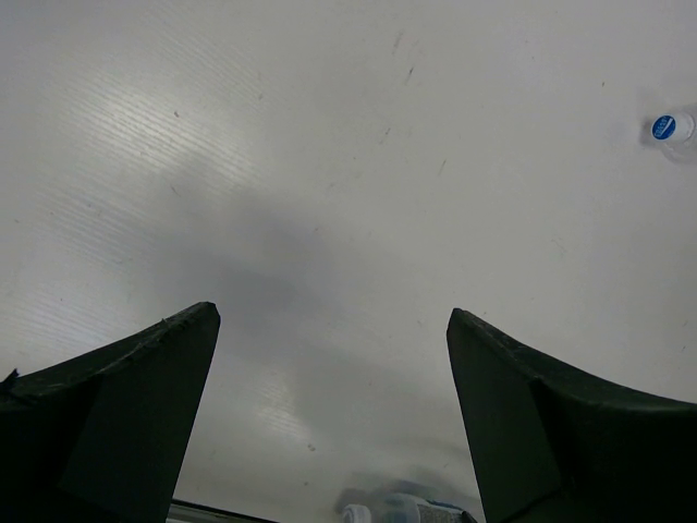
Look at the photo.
the bottle at pixel (393, 507) fingertip range (mm):
395
